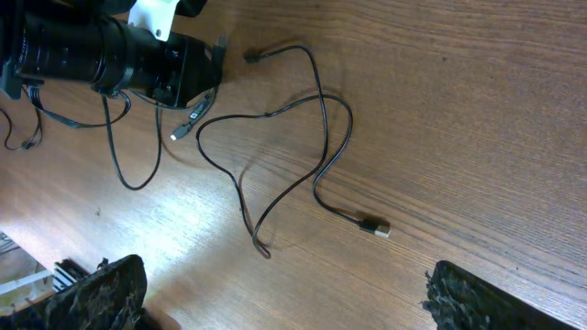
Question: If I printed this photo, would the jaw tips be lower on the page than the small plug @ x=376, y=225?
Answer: Yes.

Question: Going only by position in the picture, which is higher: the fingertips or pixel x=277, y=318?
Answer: The fingertips are higher in the picture.

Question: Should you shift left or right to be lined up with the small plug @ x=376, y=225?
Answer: Right, I think.

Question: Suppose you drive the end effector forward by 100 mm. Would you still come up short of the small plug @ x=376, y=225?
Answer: yes

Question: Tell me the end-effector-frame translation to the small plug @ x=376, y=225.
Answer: It's 86 mm right, 111 mm down and 178 mm forward in the gripper's frame.

